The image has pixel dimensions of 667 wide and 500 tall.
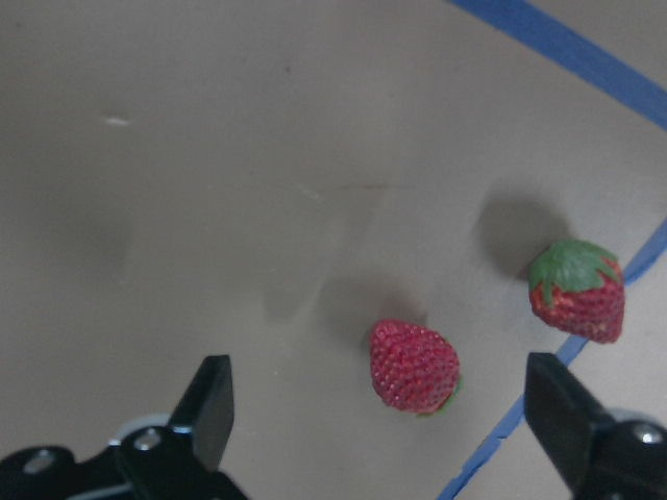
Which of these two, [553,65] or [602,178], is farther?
[602,178]

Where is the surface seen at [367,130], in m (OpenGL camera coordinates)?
(0.008, 0.037, -0.151)

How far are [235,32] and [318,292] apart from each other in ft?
0.290

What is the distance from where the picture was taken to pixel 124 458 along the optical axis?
0.093 m

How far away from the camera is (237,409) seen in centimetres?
19.7

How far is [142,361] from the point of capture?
0.180 m

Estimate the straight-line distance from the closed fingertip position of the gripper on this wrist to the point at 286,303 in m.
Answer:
0.041

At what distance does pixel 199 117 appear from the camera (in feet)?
0.468

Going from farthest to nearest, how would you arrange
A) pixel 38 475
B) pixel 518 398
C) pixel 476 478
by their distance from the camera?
pixel 476 478 > pixel 518 398 > pixel 38 475

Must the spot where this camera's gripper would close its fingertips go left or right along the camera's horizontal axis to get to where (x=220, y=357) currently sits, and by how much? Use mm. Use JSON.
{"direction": "left", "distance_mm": 46}

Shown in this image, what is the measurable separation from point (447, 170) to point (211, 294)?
3.60 inches

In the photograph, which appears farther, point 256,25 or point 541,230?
point 541,230

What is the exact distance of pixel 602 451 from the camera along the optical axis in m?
0.100

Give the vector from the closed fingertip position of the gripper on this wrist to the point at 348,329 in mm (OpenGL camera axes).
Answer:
(-9, 8, -26)

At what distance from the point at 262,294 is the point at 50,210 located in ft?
0.234

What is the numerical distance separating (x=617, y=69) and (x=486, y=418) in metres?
0.150

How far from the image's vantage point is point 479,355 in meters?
0.201

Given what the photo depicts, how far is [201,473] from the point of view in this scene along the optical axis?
0.268ft

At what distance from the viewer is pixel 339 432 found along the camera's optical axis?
0.211 m

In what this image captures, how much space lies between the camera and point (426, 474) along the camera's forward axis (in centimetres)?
23.2

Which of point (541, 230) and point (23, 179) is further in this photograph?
point (541, 230)

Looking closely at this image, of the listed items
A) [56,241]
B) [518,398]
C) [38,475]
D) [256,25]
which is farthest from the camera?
[518,398]

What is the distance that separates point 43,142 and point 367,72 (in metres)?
0.096

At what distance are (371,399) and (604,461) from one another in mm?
121

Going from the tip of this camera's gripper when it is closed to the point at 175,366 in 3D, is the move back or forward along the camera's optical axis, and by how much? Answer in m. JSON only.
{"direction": "forward", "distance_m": 0.024}

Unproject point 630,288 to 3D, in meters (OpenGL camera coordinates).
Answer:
(0.116, -0.016, -0.196)

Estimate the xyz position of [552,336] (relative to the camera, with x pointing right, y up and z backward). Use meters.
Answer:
(0.087, -0.037, -0.201)
